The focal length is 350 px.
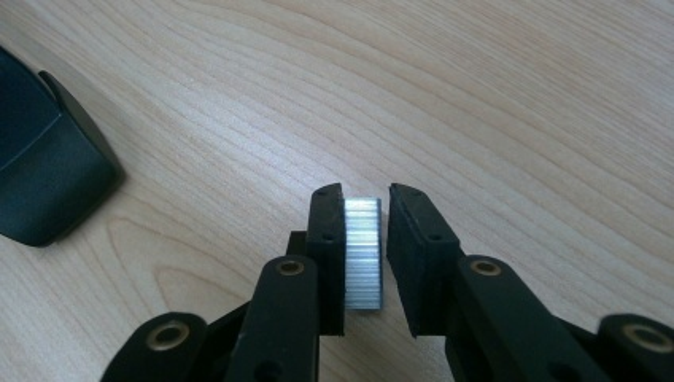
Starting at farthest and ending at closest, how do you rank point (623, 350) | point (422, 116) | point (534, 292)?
point (422, 116) → point (534, 292) → point (623, 350)

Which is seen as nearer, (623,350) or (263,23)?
(623,350)

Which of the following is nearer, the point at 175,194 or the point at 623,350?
the point at 623,350

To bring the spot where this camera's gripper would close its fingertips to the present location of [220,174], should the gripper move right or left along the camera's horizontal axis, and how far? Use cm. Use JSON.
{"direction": "left", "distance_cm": 5.3}

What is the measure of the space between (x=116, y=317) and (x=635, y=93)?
20.8 cm

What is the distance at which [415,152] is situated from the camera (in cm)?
13.0

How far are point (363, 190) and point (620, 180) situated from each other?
9.2 centimetres

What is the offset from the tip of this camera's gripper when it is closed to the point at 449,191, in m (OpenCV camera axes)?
(0.032, -0.006, 0.013)

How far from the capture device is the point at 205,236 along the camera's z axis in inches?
4.93

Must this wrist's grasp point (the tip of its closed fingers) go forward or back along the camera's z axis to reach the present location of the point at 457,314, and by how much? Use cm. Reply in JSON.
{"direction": "back", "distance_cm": 4.2}

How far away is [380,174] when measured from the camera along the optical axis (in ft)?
0.42

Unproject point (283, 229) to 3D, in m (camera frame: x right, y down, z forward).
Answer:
(-0.019, 0.014, 0.124)

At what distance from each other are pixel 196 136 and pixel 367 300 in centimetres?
9.2

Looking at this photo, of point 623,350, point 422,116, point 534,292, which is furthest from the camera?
point 422,116

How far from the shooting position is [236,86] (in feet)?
0.47

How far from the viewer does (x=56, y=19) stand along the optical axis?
0.526 ft

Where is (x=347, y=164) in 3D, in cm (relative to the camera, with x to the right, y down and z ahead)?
(0.4, -1.0, 13.0)

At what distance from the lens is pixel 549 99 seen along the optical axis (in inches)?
5.27

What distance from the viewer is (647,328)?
0.06 metres

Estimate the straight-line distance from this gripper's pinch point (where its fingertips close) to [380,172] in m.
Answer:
0.02

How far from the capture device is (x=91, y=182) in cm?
12.2

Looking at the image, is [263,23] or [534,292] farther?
[263,23]

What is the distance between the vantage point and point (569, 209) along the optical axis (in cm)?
12.1

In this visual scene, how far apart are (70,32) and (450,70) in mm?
171

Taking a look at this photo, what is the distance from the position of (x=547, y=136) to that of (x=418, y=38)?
64mm

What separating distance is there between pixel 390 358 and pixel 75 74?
0.568 ft

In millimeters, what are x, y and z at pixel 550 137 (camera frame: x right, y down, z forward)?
(81, -20, 129)
